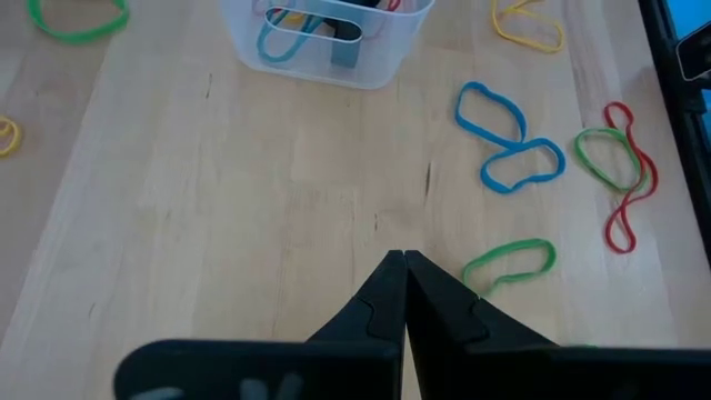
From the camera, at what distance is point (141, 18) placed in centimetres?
26.8

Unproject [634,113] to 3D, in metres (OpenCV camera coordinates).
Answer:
(0.247, -0.081, 0.318)

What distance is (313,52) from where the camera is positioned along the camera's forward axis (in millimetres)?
243

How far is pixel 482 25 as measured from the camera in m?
0.322

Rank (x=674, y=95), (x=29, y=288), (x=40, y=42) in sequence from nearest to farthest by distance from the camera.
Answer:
(x=29, y=288)
(x=40, y=42)
(x=674, y=95)

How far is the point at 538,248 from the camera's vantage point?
25.9 cm

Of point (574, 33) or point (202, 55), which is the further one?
point (574, 33)

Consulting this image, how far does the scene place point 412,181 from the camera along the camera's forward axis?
260 millimetres

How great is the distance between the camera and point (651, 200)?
0.290 metres

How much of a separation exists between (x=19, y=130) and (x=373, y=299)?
27.6 cm

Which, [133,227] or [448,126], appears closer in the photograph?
[133,227]

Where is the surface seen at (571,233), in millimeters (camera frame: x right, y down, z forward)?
(159, 22, 267)

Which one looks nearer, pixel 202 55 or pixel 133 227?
pixel 133 227

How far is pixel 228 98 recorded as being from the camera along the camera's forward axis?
10.17 inches

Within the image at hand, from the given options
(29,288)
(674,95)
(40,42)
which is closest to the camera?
(29,288)

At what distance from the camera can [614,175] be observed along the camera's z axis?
292 millimetres

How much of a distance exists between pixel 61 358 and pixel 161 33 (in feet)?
0.734

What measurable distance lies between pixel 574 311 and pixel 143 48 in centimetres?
36.1

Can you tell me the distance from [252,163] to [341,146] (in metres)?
0.063

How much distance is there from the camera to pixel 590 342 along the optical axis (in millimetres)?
242

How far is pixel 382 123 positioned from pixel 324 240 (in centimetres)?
10.0

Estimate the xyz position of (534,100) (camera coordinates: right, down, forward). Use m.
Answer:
(0.150, -0.088, 0.304)

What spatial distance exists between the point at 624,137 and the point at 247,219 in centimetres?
31.4
